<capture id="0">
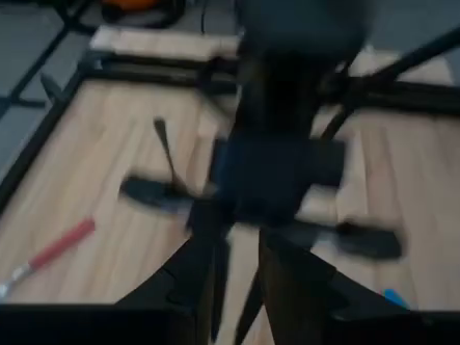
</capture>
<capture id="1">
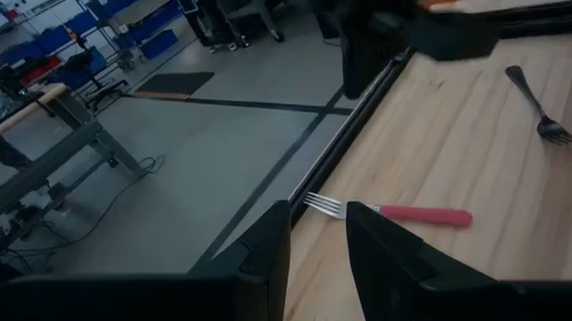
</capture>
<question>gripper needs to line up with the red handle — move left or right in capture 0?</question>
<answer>left</answer>
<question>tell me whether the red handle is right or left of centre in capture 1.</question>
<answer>right</answer>
